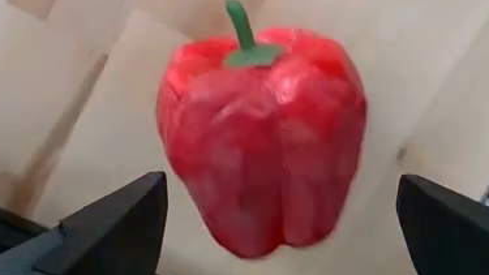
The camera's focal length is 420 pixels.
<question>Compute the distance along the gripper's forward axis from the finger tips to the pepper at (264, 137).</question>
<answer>0.7 in</answer>
